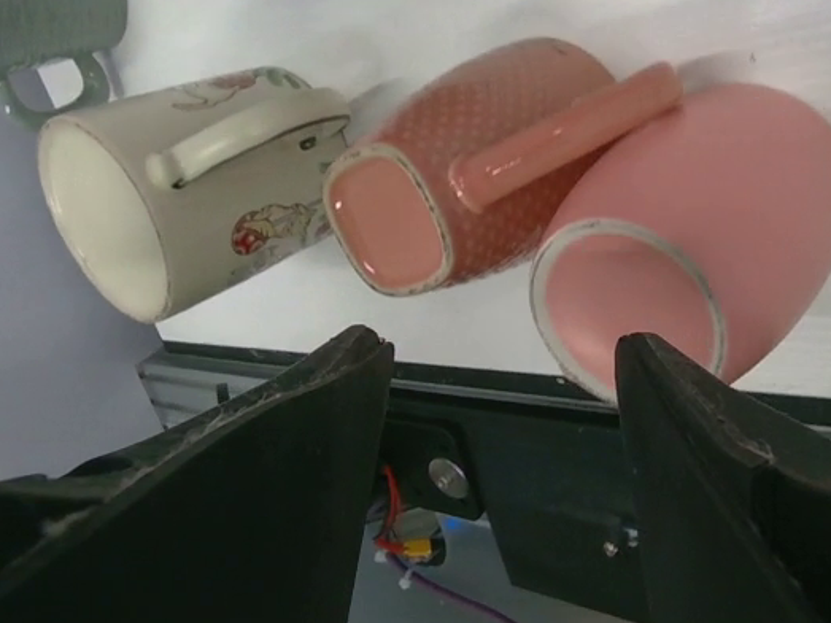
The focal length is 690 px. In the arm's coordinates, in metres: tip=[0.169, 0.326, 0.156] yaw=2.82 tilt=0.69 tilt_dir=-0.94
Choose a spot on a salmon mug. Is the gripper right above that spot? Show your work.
Salmon mug: pixel (450, 186)
Spot straight below the gripper: (587, 269)
Offset right in the picture ≈ -0.050 m
Offset up in the picture ≈ 0.009 m
Picture right, in the arm's axes = (cos(yaw), sin(yaw)) = (cos(2.82), sin(2.82)) = (-0.949, 0.316)
Picture up, in the arm's axes = (-sin(yaw), cos(yaw)) = (-0.316, -0.949)
Move = offset right × picture right + offset up × picture up = -0.050 × (-0.949, 0.316) + 0.009 × (-0.316, -0.949) = (0.045, -0.024) m
Goal = tip + move = (0.169, 0.326) + (0.045, -0.024) = (0.214, 0.302) m
Distance to move = √(0.045² + (-0.024)²) = 0.051 m
Lined up (within 0.02 m)? 0.051 ≥ 0.02, so no
